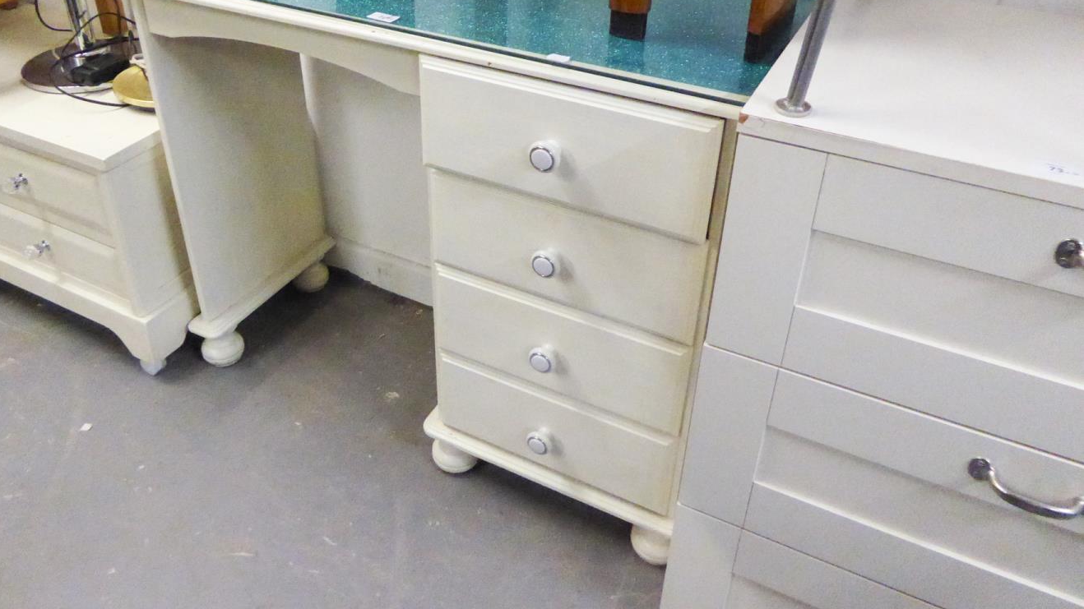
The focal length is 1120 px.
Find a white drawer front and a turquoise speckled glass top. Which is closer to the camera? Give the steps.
White drawer front: pixel (578, 145), depth ≈ 141.7 cm
Turquoise speckled glass top: pixel (496, 6), depth ≈ 159.4 cm
Compare the depths: 141.7 < 159.4
Answer: white drawer front
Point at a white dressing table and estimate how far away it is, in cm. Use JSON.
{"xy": [501, 185], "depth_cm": 152.8}
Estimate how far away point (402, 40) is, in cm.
150.5
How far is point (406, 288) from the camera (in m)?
2.373
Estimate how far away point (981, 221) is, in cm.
117.2
